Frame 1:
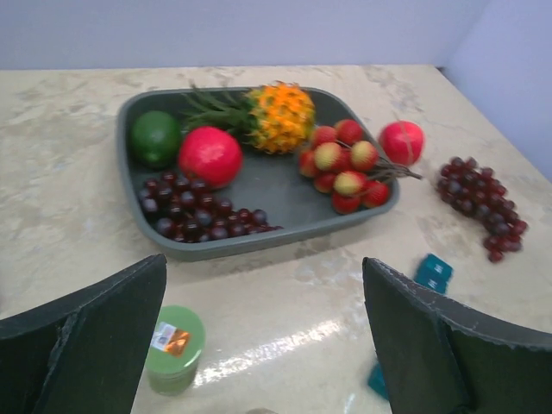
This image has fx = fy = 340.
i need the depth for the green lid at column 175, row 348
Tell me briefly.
It's roughly 23.9 centimeters from the lens.

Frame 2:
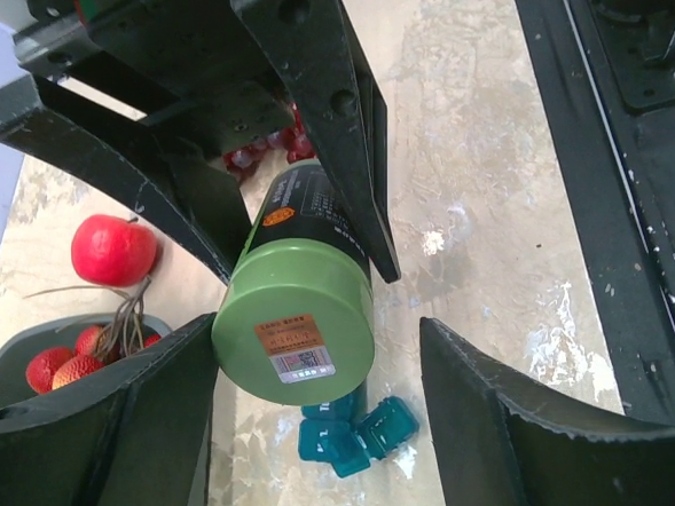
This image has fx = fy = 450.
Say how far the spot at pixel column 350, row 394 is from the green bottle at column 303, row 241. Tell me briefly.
Just about 21.0 centimeters.

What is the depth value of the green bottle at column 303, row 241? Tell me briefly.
I'd say 14.1 centimeters.

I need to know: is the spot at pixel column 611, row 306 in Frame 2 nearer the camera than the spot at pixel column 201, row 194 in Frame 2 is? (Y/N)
N

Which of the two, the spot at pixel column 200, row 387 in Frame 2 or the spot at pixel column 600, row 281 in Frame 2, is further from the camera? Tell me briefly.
Farther: the spot at pixel column 600, row 281 in Frame 2

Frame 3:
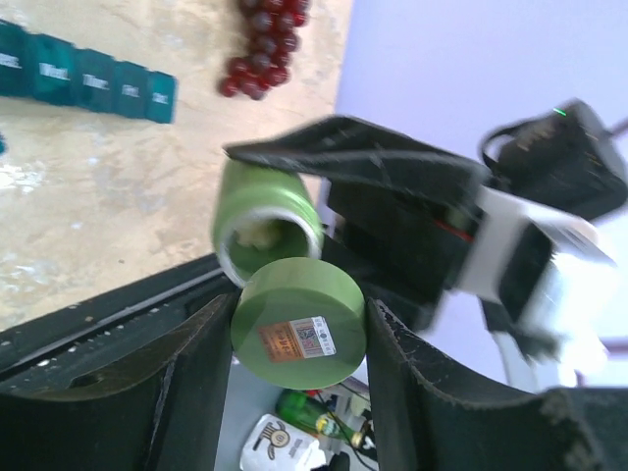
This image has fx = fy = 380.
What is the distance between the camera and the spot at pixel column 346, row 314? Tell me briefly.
Around 12.6 centimeters.

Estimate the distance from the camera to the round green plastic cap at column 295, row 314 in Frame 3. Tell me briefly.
I'd estimate 12.8 centimeters.

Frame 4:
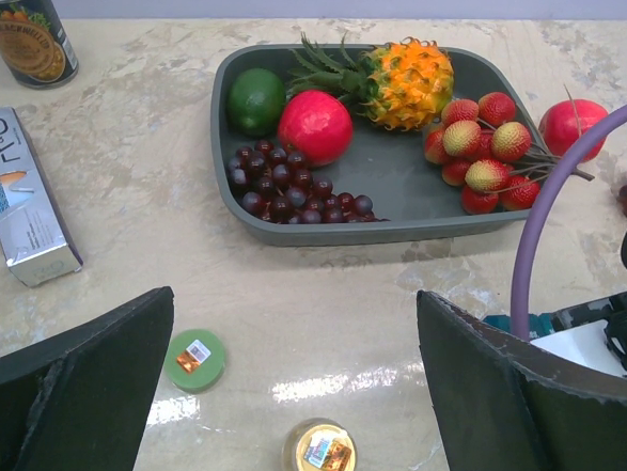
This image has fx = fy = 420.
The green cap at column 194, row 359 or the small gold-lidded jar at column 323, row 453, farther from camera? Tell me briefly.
The green cap is deeper.

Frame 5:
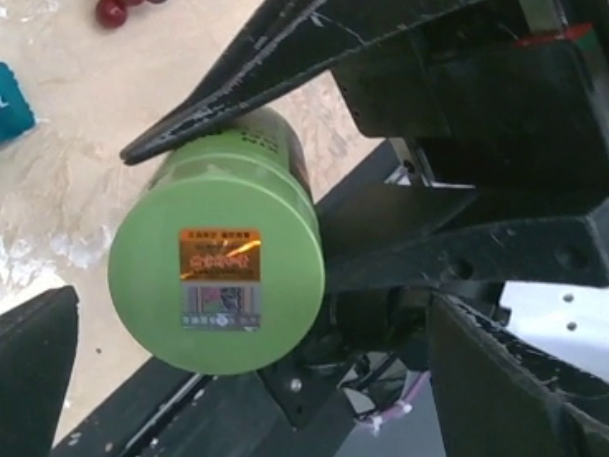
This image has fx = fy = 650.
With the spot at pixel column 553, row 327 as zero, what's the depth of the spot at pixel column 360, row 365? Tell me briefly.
by 14.4 centimeters

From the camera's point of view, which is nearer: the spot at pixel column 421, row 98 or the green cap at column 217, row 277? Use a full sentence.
The green cap at column 217, row 277 is the nearer one.

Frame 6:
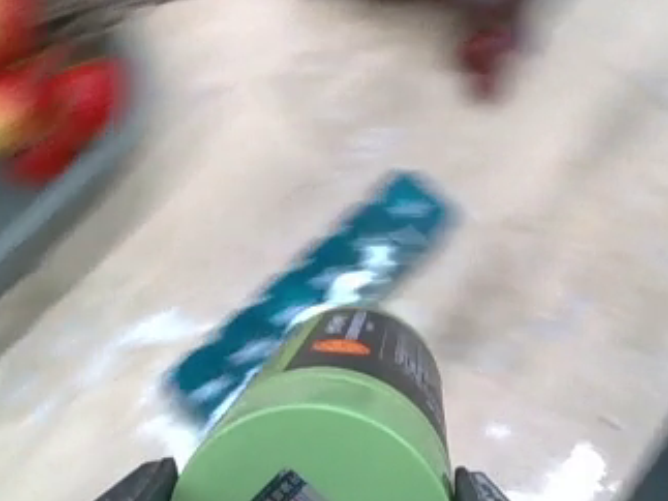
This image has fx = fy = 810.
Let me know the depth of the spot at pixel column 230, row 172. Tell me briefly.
Its depth is about 45.4 centimeters.

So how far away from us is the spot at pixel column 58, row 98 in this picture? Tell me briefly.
Roughly 39.8 centimeters.

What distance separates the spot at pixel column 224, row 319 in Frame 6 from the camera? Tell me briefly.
Its depth is about 41.8 centimeters.

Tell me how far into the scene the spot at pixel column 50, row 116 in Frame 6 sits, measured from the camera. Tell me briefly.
It's 39.4 centimeters away.

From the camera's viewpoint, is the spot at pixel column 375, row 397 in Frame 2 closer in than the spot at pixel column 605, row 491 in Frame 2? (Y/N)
N

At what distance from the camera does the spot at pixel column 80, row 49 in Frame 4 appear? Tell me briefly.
Close to 53.4 centimeters.

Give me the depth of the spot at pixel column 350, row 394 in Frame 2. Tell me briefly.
I'd say 32.0 centimeters.

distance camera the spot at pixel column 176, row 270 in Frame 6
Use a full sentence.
The camera is 42.7 centimeters from the spot at pixel column 176, row 270 in Frame 6.

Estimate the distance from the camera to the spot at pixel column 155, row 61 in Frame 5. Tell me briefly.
It's about 42.4 centimeters away.

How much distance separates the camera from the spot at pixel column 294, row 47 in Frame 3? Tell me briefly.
That's 40.1 centimeters.

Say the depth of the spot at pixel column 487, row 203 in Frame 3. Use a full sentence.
The camera is 19.1 centimeters from the spot at pixel column 487, row 203 in Frame 3.

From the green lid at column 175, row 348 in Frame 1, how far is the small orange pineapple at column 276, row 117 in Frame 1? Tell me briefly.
roughly 31.7 centimeters

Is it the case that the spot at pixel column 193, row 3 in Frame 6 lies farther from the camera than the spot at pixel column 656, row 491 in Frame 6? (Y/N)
Y

